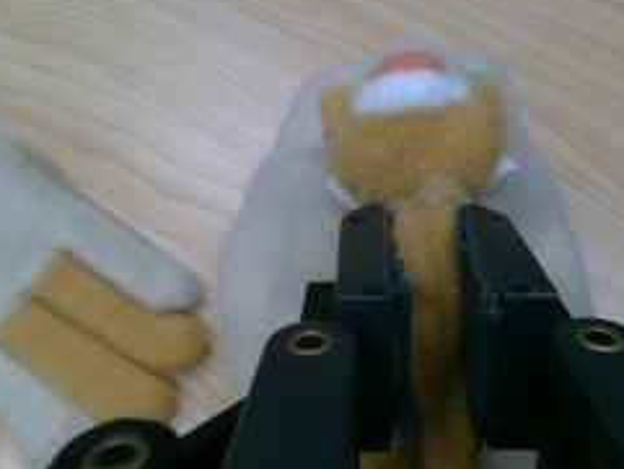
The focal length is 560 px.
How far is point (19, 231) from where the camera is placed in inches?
8.35

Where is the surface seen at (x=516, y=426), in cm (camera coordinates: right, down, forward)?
(2.8, 2.6, 7.5)

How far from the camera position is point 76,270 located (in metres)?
0.209

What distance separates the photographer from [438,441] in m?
0.089

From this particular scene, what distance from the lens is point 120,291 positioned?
208 mm

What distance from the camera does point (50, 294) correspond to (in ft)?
0.676

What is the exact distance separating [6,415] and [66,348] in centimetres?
2.7

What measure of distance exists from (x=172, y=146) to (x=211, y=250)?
56mm

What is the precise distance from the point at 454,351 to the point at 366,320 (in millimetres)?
23

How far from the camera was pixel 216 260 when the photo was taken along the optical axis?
0.740ft

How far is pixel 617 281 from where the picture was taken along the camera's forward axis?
0.692ft

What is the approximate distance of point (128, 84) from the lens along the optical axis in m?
0.273

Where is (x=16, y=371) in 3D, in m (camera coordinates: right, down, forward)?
(-0.097, 0.045, 0.199)

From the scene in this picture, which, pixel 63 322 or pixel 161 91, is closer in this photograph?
pixel 63 322

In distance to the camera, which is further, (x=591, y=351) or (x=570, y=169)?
(x=570, y=169)

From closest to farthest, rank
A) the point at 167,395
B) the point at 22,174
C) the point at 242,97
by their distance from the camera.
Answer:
1. the point at 167,395
2. the point at 22,174
3. the point at 242,97

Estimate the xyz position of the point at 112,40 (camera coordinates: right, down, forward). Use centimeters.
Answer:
(-9.9, -9.7, 28.8)

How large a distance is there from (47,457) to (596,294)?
7.85 inches

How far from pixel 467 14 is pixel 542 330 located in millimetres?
254

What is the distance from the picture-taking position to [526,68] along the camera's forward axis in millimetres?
265

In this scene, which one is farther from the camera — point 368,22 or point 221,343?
point 368,22

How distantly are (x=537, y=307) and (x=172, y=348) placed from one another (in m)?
0.151

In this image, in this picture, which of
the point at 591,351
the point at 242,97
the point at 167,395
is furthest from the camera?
the point at 242,97
